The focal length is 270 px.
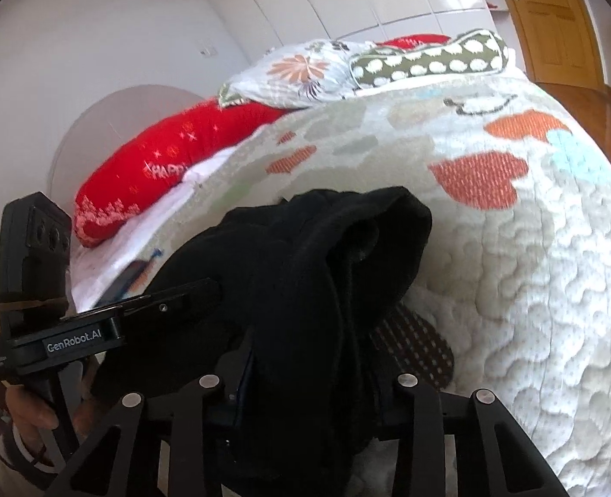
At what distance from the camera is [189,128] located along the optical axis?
0.73m

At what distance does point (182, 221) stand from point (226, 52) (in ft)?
7.38

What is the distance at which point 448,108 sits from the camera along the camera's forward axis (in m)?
0.31

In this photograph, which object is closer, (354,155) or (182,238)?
(354,155)

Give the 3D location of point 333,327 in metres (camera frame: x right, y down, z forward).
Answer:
(0.009, 0.027, 0.087)

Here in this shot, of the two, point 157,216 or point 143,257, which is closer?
point 143,257

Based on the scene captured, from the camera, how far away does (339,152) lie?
0.35 m

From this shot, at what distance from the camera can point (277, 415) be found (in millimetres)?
81

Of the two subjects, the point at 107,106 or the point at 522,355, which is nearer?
the point at 522,355

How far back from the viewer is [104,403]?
0.391 feet

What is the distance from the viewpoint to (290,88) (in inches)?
25.51

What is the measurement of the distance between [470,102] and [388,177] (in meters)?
0.22

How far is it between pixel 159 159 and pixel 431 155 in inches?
31.61

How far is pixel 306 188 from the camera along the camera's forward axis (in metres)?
0.32

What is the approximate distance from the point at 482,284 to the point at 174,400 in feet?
0.52

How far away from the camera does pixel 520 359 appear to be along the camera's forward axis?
0.09 meters

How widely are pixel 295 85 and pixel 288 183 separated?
0.47 metres

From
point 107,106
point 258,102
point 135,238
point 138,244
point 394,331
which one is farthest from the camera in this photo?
point 107,106

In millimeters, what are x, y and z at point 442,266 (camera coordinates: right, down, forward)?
(86, 10, 150)

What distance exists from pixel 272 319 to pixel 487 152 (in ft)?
0.81

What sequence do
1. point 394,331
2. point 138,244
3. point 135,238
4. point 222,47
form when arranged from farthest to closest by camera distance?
point 222,47 → point 135,238 → point 138,244 → point 394,331

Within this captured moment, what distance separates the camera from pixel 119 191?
742 millimetres

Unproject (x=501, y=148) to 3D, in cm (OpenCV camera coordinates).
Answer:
(18.8, -9.9, 19.3)
